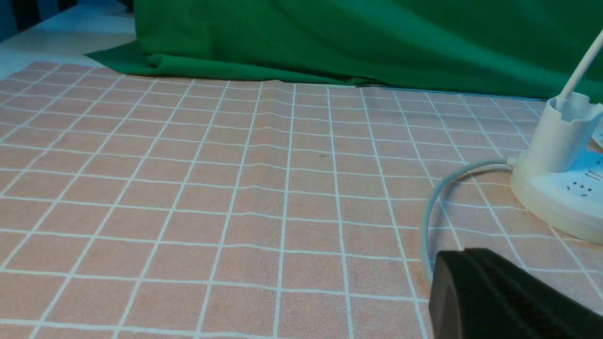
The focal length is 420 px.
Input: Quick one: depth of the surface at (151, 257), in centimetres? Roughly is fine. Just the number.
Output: 32
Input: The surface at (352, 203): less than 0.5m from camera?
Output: Yes.
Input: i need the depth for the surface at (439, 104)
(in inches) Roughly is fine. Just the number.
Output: 24
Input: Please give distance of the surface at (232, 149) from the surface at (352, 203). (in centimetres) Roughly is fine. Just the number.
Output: 15
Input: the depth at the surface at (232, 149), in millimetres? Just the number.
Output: 463
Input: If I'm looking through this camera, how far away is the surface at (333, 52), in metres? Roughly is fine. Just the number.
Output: 0.62
